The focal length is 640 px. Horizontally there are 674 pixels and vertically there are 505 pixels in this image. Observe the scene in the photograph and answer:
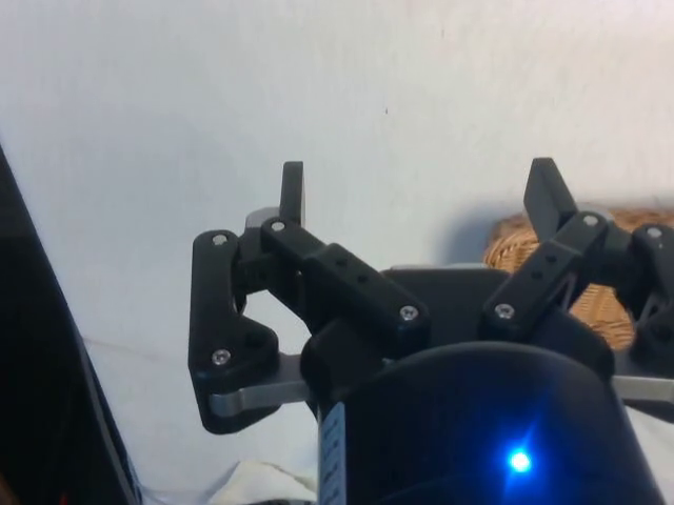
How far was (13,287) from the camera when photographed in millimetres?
1456

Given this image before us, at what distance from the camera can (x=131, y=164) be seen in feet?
1.683

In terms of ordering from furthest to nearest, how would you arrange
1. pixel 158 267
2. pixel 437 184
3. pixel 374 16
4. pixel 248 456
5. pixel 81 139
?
pixel 248 456, pixel 158 267, pixel 437 184, pixel 81 139, pixel 374 16

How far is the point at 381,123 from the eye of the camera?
495 millimetres

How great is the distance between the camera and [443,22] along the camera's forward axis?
44.3 centimetres

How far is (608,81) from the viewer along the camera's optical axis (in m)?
0.479

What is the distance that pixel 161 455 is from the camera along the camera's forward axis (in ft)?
2.682

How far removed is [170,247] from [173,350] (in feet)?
0.483

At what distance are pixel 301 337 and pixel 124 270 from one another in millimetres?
189

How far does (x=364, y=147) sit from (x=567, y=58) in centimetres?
16.0

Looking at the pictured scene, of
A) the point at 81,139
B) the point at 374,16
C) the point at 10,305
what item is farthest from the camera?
the point at 10,305

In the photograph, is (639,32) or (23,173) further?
(23,173)

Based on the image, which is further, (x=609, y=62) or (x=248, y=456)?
(x=248, y=456)

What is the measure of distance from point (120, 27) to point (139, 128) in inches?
3.08

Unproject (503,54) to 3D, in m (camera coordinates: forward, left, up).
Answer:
(0.460, -0.118, 0.150)

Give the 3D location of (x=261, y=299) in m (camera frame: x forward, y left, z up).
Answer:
(0.625, 0.076, -0.035)

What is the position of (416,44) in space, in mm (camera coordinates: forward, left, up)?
(453, -54, 154)

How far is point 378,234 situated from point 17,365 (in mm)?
1085

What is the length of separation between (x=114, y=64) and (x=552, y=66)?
314 millimetres

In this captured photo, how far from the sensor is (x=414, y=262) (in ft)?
1.967

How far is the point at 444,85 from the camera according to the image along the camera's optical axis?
47.6 centimetres

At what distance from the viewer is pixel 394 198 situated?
547mm

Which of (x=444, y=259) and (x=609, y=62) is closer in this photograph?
(x=609, y=62)
